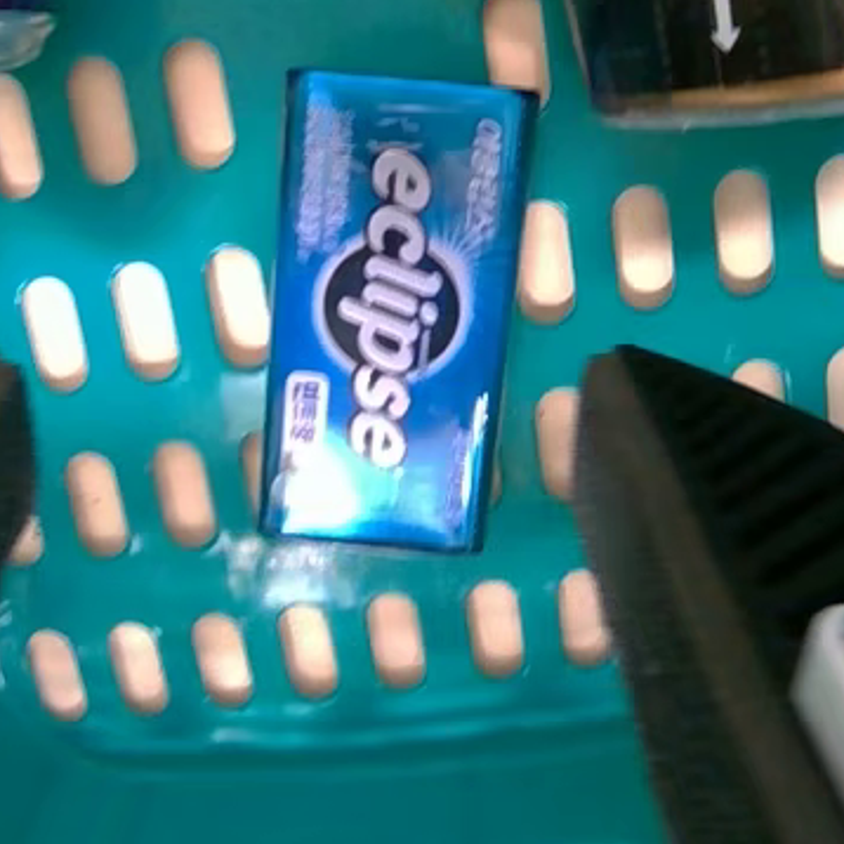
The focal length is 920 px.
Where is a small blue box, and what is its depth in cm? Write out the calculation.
Pixel: (404, 189)
Endpoints: (371, 544), (413, 84)
Size in the image = √((413 − 371)² + (544 − 84)²) = 462 px
Actual size ≈ 7.7 cm
Depth = focal length × actual size ÷ size in the image = 920 × 7.7 ÷ 462 = 15.3 cm
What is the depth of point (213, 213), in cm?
16.7
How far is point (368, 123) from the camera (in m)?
0.142
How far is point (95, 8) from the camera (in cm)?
16.0
